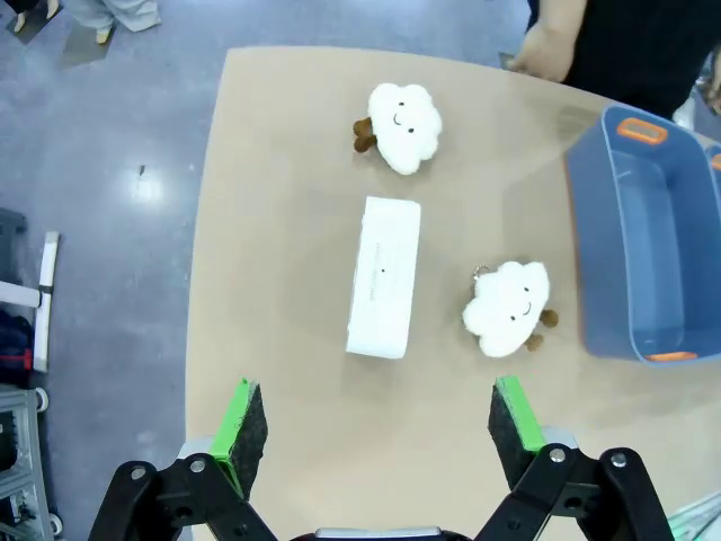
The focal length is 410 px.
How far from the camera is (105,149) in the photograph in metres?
1.201

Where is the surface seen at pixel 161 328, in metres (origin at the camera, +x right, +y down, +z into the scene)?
(-0.599, 0.156, 1.129)

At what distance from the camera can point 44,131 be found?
1.171 m

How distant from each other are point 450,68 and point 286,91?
22.3cm

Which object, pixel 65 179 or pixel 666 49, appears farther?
pixel 65 179

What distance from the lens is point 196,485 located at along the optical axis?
0.084 metres

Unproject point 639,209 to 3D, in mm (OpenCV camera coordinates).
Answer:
(407, -99, 494)

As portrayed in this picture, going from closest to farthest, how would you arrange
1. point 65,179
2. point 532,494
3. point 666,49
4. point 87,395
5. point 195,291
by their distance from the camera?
1. point 532,494
2. point 195,291
3. point 666,49
4. point 87,395
5. point 65,179

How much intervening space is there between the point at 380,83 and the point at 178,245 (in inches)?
37.08

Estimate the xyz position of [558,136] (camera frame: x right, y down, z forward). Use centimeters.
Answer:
(27.7, -19.6, 50.4)

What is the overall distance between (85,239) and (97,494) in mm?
835

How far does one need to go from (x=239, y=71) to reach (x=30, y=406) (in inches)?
49.60

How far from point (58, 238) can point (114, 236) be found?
0.762 ft

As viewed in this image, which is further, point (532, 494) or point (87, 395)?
point (87, 395)

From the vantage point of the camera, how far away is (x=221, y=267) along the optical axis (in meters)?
0.391

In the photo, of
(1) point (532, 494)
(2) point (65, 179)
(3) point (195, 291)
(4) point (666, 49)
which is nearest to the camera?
(1) point (532, 494)

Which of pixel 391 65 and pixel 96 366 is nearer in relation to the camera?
pixel 391 65

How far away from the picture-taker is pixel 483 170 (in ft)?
1.532

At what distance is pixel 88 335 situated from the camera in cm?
108.0

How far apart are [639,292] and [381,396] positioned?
38.0cm

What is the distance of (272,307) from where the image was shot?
39.2 centimetres

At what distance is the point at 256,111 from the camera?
43.2 cm

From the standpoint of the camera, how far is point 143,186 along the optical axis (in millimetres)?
1202
